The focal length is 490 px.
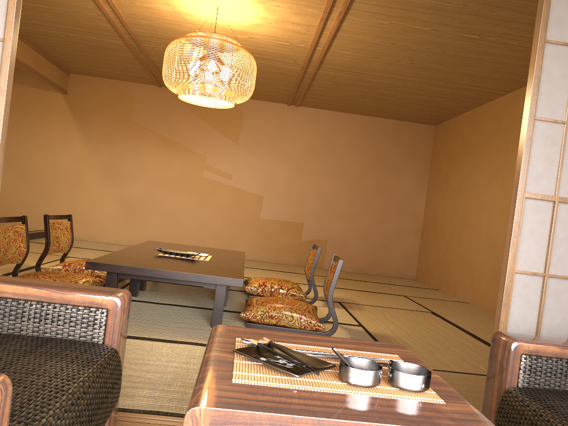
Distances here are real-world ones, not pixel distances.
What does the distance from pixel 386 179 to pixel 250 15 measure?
4.17 metres

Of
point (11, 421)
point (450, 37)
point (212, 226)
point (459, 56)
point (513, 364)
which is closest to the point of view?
point (11, 421)

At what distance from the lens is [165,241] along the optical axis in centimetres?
763

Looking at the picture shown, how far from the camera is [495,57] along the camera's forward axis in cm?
461

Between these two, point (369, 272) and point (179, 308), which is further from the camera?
point (369, 272)

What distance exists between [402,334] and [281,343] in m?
2.81

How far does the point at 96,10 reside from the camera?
4680 millimetres

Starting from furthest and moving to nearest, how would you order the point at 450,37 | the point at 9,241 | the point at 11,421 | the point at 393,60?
the point at 393,60 → the point at 450,37 → the point at 9,241 → the point at 11,421

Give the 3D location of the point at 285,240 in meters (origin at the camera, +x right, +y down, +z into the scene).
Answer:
(0.02, 0.28, 7.77)

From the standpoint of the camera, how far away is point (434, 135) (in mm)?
7874

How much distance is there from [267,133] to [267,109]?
371 millimetres

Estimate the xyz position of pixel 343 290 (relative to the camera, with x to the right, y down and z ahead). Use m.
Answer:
(0.68, 0.79, 5.69)

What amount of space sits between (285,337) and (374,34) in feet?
12.5

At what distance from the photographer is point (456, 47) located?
4467mm

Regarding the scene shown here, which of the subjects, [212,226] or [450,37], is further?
[212,226]

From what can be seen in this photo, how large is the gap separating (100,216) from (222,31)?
12.9 feet

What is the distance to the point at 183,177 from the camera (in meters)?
7.63

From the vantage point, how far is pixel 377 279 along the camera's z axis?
7.27 metres

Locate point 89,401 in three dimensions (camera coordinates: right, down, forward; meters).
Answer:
(-0.42, 0.38, 1.05)

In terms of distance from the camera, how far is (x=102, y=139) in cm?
752

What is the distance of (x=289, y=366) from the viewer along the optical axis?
998 mm

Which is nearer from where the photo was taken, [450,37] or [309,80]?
[450,37]

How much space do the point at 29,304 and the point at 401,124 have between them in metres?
7.22
